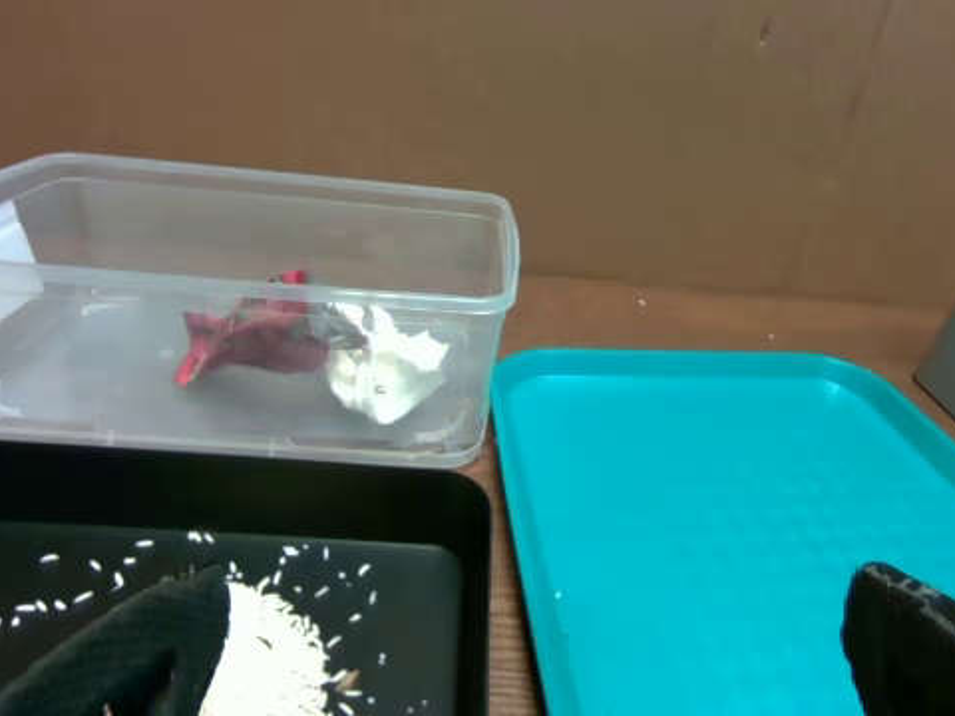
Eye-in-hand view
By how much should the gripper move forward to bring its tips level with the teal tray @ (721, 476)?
Approx. 24.6 cm
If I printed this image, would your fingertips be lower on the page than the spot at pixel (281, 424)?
Yes
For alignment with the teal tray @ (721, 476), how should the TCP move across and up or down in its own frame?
Right 10.9 cm, down 16.1 cm
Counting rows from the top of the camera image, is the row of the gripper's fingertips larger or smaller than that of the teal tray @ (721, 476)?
Larger
